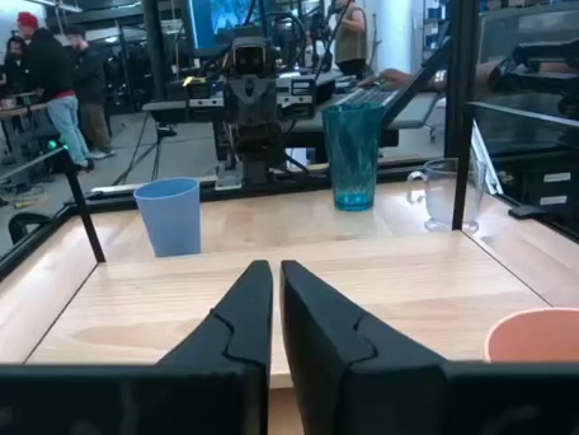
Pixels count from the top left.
Query: If a detector's box for the orange cup @ (546, 333) landed squarely on the blue cup @ (168, 199), is the box displaced to the right or left of where it belongs?
Result: Left
Query: To check whether a tray fits between them, you run a ruler from the blue cup @ (168, 199) toward the orange cup @ (546, 333). Which way in the picture does it point, right or left?
Result: Right
